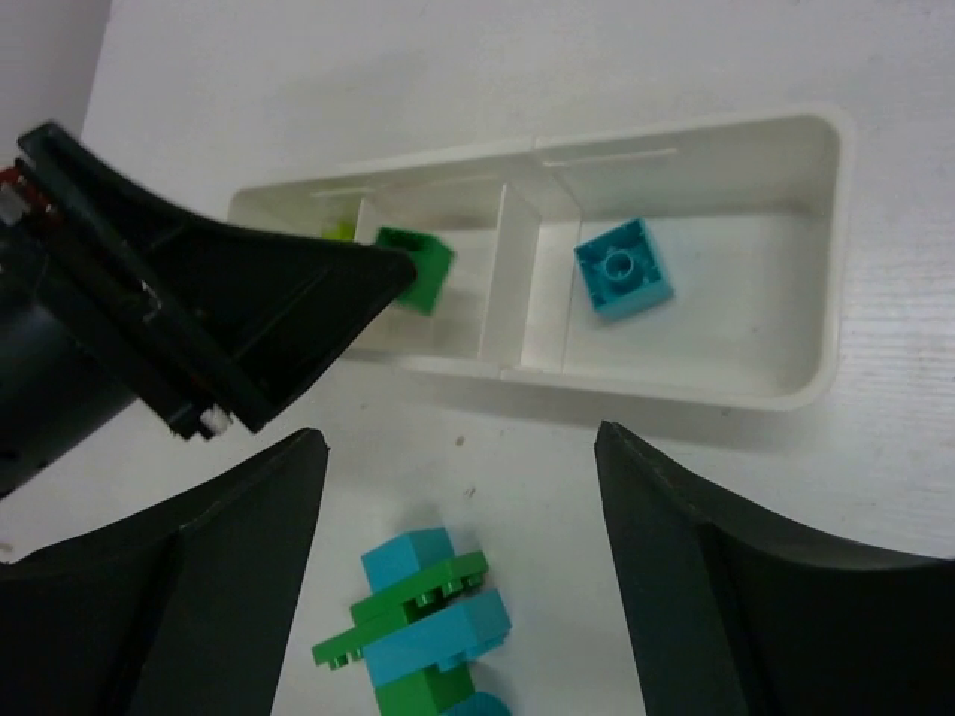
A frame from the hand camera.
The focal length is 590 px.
Q: Pulling the blue brick located at 621,267 toward the side edge of the photo it's farthest from: right or left?
A: Left.
Q: If this shot were printed on clear film and looked at from the front, would the blue brick located at 621,267 appear on the right or left of the green brick located at 429,692?
A: Right.
